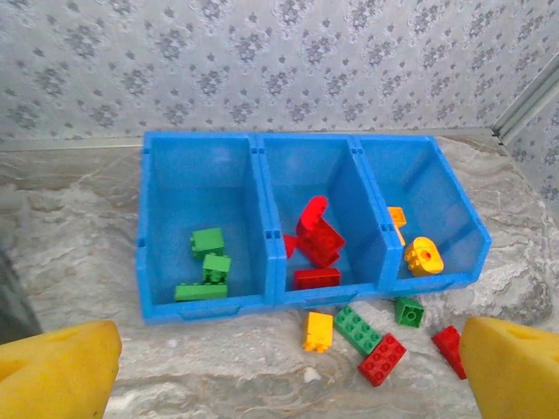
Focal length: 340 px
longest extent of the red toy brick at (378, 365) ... 0.067 m
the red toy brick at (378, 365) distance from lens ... 0.438 m
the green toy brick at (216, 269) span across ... 0.032 m
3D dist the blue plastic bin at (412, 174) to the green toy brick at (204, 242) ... 0.386 m
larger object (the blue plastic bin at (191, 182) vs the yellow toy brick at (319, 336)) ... the blue plastic bin
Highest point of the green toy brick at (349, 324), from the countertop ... 0.023 m
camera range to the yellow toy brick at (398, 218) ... 0.573 m
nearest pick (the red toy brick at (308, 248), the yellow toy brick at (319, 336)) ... the yellow toy brick
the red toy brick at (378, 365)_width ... 0.032 m
